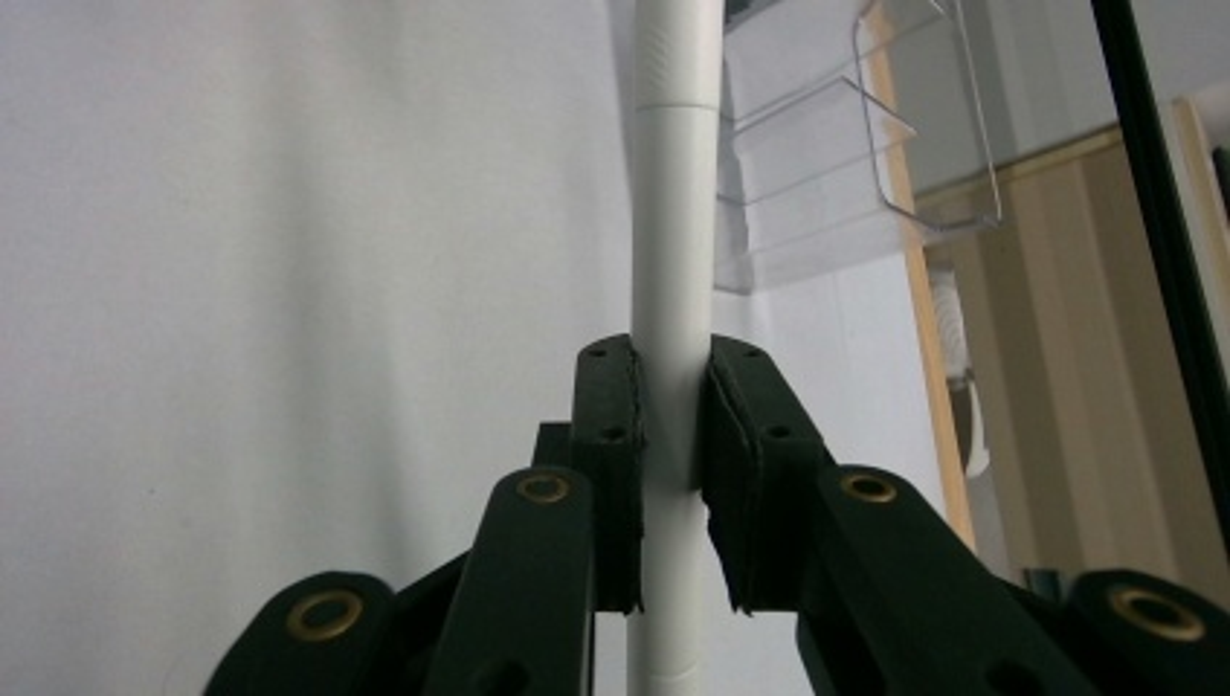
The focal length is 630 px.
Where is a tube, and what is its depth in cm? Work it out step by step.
Pixel: (662, 82)
Edges: (636, 346), (709, 348)
Span in pixels = √((709 − 636)² + (348 − 346)²) = 73 px
Physical span ≈ 1.1 cm
Distance = focal length × physical span ÷ span in pixels = 630 × 1.1 ÷ 73 = 9.5 cm
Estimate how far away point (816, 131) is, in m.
0.20
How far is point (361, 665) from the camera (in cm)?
5.1
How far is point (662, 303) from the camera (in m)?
0.10
